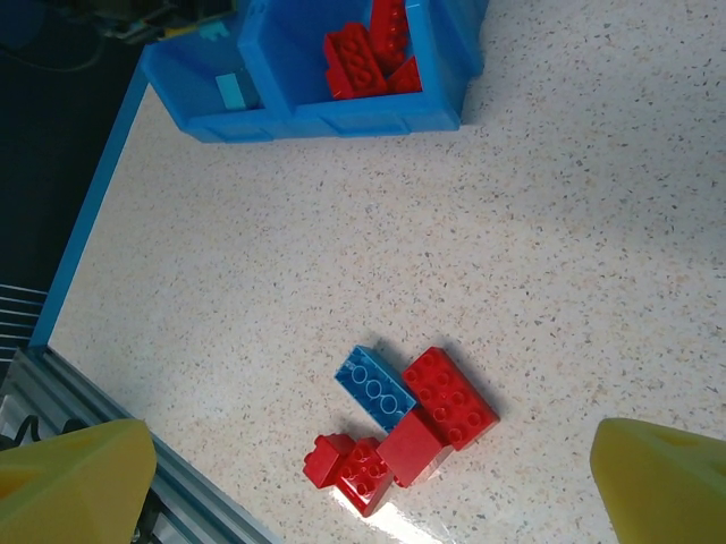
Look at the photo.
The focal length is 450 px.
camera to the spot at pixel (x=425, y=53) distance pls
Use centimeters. 28 cm
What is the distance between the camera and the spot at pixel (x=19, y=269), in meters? 0.65 m
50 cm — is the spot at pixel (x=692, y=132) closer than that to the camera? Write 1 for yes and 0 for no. 1
